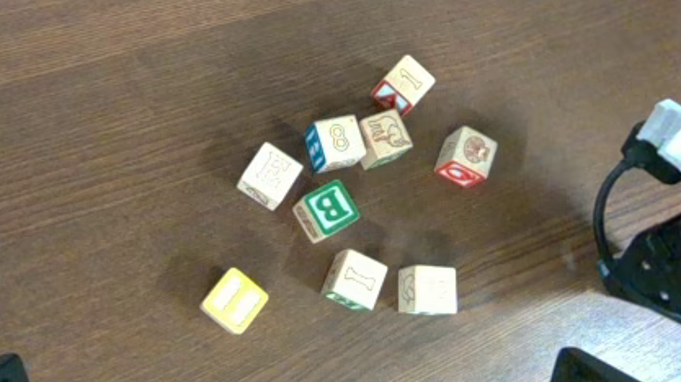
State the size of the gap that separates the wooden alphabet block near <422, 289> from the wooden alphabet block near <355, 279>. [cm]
Around 1.8 centimeters
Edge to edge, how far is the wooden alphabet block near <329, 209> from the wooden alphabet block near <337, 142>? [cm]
Around 1.2 centimeters
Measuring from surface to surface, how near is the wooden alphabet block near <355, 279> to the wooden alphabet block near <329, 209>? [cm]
Around 1.2 centimeters
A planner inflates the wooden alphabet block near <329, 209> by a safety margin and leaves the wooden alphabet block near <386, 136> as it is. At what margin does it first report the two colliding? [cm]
Around 3.3 centimeters
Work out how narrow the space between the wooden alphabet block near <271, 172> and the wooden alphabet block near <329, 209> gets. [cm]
Around 1.1 centimeters
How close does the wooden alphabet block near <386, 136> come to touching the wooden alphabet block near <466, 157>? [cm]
Around 3.3 centimeters
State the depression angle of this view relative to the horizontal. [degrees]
Around 67°
